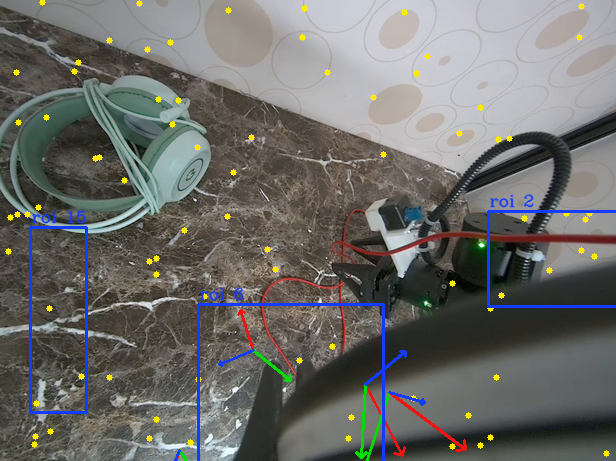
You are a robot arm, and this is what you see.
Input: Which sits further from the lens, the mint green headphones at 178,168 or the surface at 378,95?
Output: the surface at 378,95
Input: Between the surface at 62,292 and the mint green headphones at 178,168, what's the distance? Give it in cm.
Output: 19.2 cm
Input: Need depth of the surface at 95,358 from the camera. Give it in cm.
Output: 28.3 cm
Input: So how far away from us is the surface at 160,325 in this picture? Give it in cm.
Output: 32.4 cm
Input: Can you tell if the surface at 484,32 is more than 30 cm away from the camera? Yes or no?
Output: yes
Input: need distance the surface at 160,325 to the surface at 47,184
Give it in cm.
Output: 20.4 cm
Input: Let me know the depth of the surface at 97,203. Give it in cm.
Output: 27.9 cm
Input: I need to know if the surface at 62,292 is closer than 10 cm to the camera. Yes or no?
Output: no
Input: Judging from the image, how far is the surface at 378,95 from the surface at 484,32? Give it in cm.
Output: 17.4 cm
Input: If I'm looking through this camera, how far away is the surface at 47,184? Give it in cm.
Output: 27.4 cm
